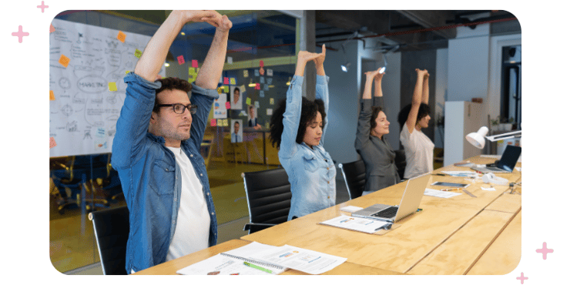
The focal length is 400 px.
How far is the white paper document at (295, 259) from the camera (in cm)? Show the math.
Edges: (256, 257), (346, 259)
Actual size across the view ≈ 33.0 cm
Size in the image = √((346 - 256)² + (259 - 257)²) = 90 px
Distance = focal length · actual size / size in the image = 400 · 33.0 / 90 = 146.7 cm
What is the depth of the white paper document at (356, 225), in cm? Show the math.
Edges: (325, 220), (388, 229)
Actual size across the view ≈ 31.7 cm
Size in the image = √((388 - 325)² + (229 - 220)²) = 64 px
Distance = focal length · actual size / size in the image = 400 · 31.7 / 64 = 198.1 cm
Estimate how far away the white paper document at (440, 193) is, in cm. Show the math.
Edges: (424, 190), (459, 195)
Actual size across the view ≈ 25.6 cm
Size in the image = √((459 - 424)² + (195 - 190)²) = 35 px
Distance = focal length · actual size / size in the image = 400 · 25.6 / 35 = 292.6 cm
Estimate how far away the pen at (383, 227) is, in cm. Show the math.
Edges: (375, 229), (392, 225)
Actual size across the view ≈ 8.2 cm
Size in the image = √((392 - 375)² + (229 - 225)²) = 17 px
Distance = focal length · actual size / size in the image = 400 · 8.2 / 17 = 192.9 cm
